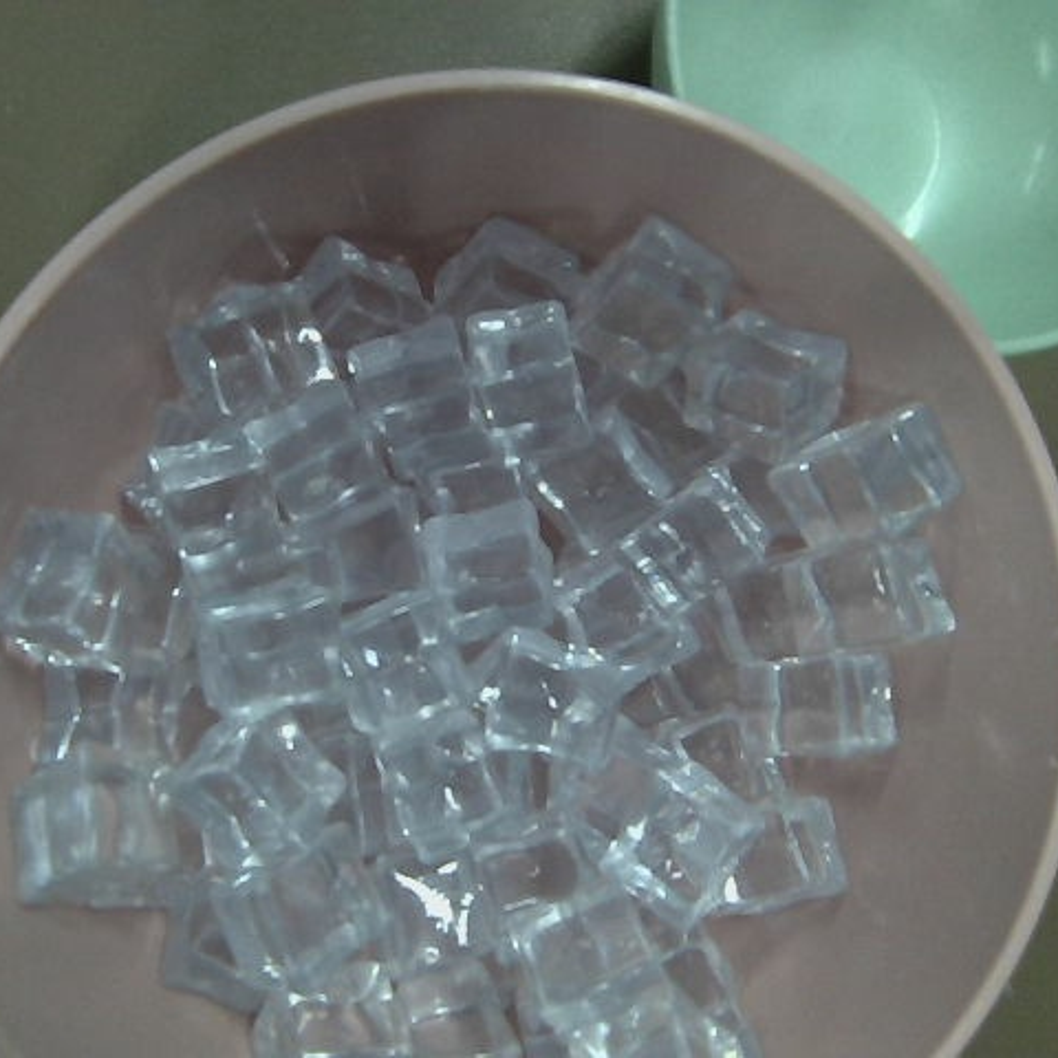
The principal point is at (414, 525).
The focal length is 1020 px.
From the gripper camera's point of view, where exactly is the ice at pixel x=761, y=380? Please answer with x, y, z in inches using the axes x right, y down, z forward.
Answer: [2.7, -1.1, 8.0]
